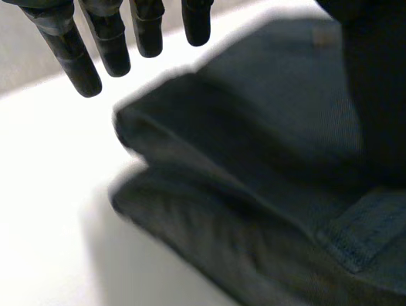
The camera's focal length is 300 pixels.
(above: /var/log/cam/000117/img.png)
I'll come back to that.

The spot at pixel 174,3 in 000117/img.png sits 0.641 metres from the camera.
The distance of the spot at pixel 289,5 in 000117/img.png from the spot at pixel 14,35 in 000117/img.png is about 0.569 metres.
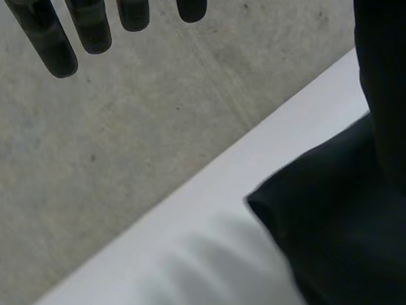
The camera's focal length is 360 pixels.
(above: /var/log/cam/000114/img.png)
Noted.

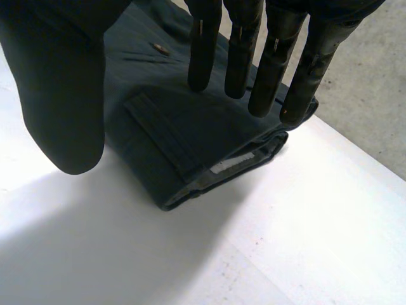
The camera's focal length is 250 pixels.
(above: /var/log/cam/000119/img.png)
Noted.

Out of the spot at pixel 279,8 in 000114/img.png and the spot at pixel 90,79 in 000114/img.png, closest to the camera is the spot at pixel 90,79 in 000114/img.png.
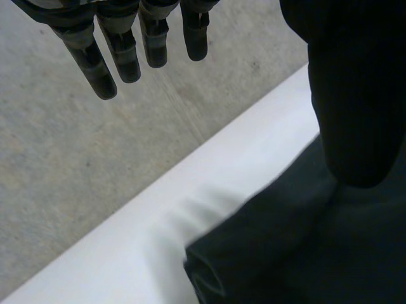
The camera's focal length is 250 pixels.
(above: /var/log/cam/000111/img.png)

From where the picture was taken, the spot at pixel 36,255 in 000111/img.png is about 0.411 metres away.
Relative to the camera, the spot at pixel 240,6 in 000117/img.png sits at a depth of 0.727 metres.
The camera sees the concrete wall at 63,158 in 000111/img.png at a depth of 0.422 metres.
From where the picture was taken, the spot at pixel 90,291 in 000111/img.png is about 0.285 metres away.
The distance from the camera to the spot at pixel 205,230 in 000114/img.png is 0.325 metres.
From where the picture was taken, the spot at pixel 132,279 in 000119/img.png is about 0.109 metres away.
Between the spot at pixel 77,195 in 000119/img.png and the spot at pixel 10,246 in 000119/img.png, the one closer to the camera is the spot at pixel 10,246 in 000119/img.png.
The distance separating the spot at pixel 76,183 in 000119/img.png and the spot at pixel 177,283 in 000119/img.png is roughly 0.074 metres.
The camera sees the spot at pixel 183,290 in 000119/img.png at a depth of 0.116 metres.
